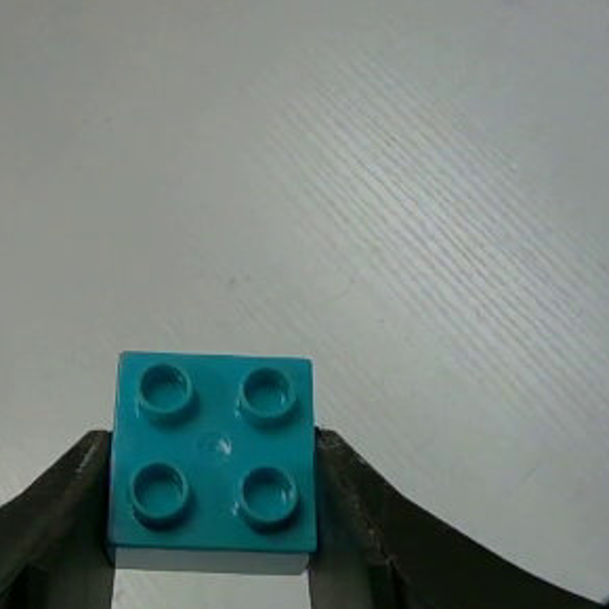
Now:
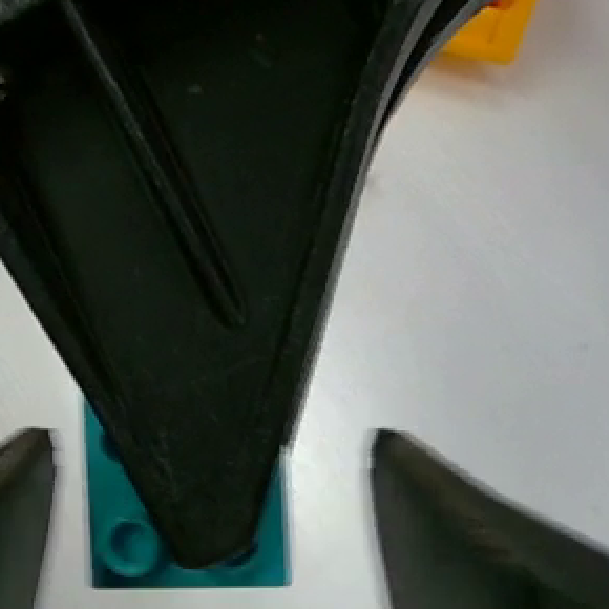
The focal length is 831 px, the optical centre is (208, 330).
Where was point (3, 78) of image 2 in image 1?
moved
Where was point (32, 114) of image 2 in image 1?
moved
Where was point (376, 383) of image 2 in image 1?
[571, 224]
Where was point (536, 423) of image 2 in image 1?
out of view
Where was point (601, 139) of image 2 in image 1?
out of view
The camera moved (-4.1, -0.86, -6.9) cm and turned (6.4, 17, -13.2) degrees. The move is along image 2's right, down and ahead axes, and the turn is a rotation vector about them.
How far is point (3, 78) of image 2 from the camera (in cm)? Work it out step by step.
Match in image 1: it moved, so can't triangulate
Depth by eye: about 10.8 cm
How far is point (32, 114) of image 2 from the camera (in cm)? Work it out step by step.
Match in image 1: it moved, so can't triangulate
Depth by eye: about 11.4 cm
